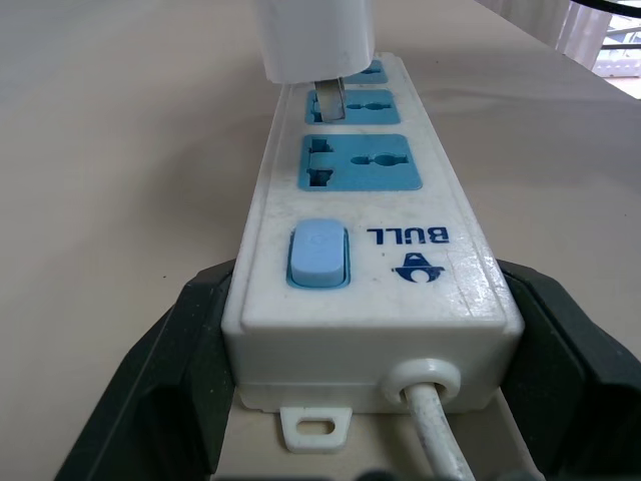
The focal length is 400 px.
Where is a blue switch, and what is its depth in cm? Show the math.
Position in the image: (317, 253)
Edges: (288, 254), (349, 254)
Span in the image = 349 - 288 = 61 px
Real span ~ 1.2 cm
Depth = focal length * real span / span in the image = 400 * 1.2 / 61 = 7.9 cm
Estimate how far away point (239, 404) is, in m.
0.084
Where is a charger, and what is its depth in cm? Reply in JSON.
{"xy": [311, 39], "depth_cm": 7.3}
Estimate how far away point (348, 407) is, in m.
0.079
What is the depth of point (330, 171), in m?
0.105
